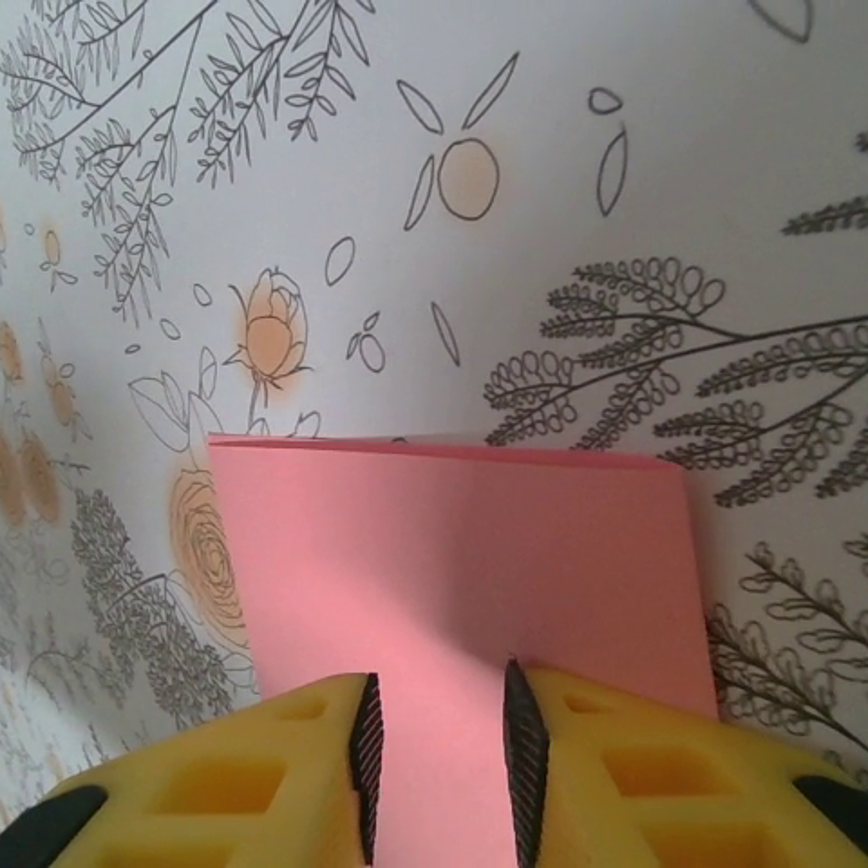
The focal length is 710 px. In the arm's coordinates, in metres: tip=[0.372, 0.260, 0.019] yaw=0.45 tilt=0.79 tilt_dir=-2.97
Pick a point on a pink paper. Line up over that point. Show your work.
Pink paper: pixel (416, 565)
Where the gripper would land: (479, 681)
Error right in the image ≈ -0.010 m
Error up in the image ≈ 0.015 m
Image right, in the arm's axes = (cos(yaw), sin(yaw)) = (cos(0.45), sin(0.45)) = (0.900, 0.435)
Image up, in the arm's axes = (-sin(yaw), cos(yaw)) = (-0.435, 0.900)
Move = error right · image right + error up · image up = -0.010 · (0.900, 0.435) + 0.015 · (-0.435, 0.900) = (-0.016, 0.009) m
Target = tip + move = (0.372, 0.260) + (-0.016, 0.009) = (0.356, 0.269) m
Length of the move = √((-0.016)² + 0.009²) = 0.018 m
Lined up to begin with (within 0.02 m)? 0.018 < 0.02, so yes
